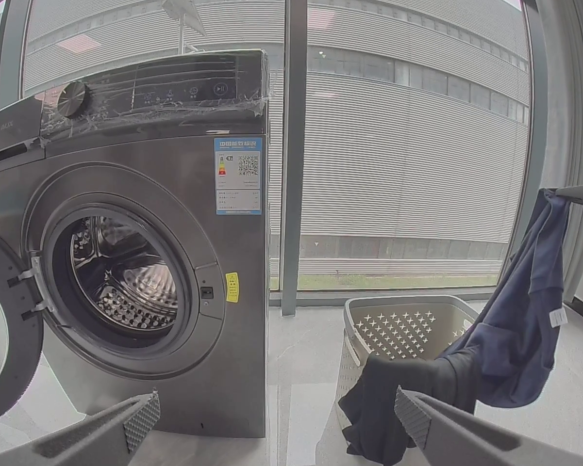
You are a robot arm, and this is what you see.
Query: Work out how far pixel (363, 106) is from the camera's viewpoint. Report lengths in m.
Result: Pixel (363, 106) sits about 1.048 meters away.
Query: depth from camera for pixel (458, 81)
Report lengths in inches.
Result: 40.7 inches from the camera.
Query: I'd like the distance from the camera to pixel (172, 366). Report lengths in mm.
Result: Close to 442 millimeters.
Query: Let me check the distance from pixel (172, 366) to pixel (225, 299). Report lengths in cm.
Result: They're about 21.6 centimeters apart.
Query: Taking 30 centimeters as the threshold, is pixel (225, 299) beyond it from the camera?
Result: yes
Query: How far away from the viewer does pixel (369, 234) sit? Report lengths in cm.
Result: Its depth is about 124.0 centimeters.
